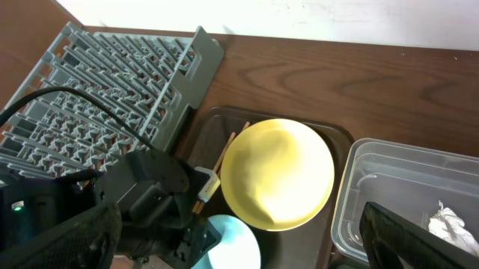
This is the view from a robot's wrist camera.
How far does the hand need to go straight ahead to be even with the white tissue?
Close to 0.151 meters.
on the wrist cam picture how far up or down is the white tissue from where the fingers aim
Looks like 0.151 meters down.
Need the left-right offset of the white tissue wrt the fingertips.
About 0.254 meters to the right.
